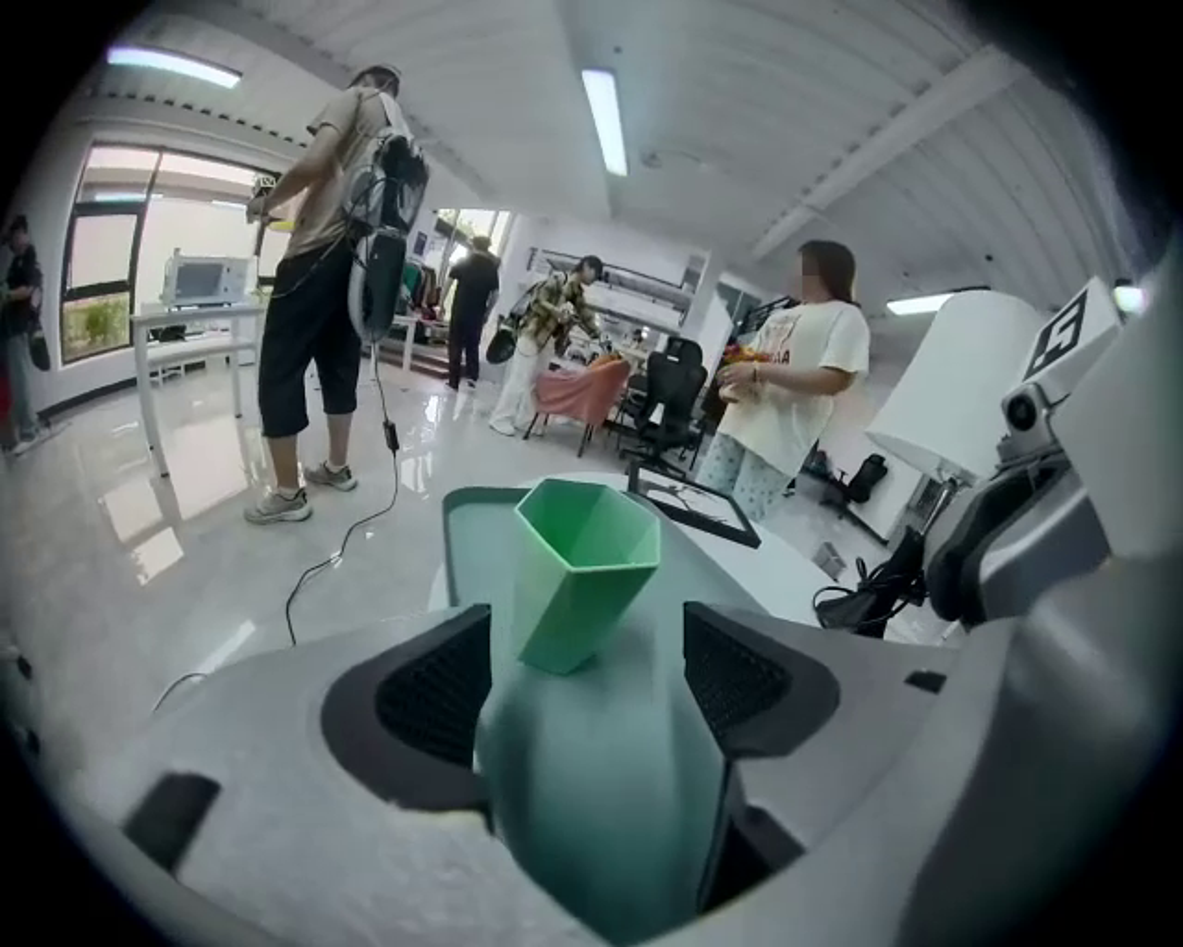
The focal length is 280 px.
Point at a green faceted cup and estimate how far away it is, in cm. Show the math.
Location: (588, 544)
Endpoints: (583, 662), (589, 484)
Size in pixels = √((589 - 583)² + (662 - 484)²) = 178 px
True size ≈ 9.6 cm
Depth = focal length · true size / size in pixels = 280 · 9.6 / 178 = 15.1 cm
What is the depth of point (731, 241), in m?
2.697
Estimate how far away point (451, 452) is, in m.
1.728
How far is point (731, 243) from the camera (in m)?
2.734
